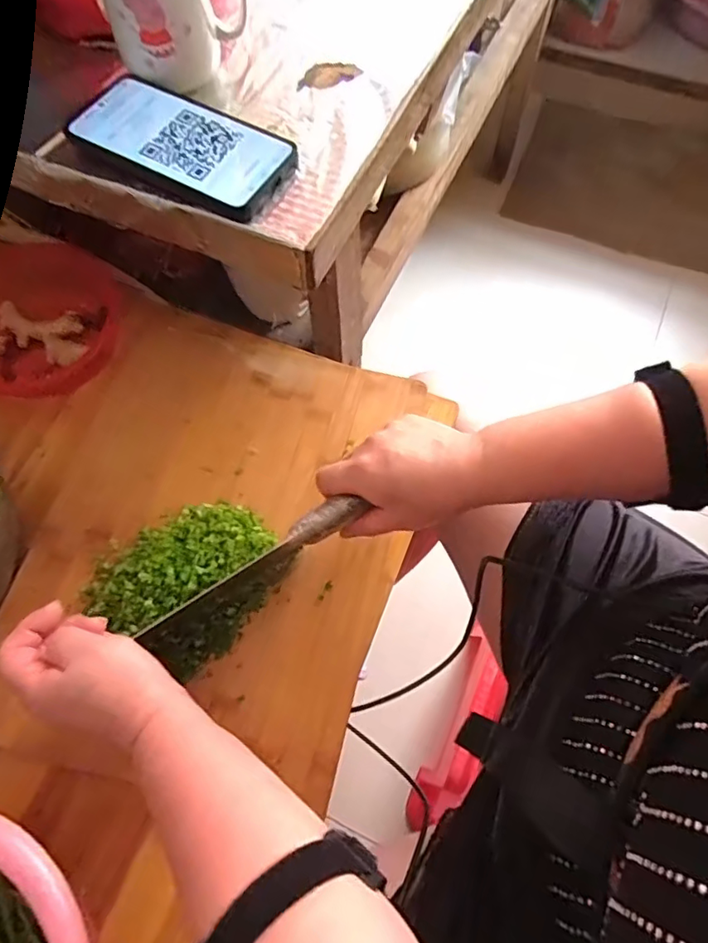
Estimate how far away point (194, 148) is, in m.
0.392
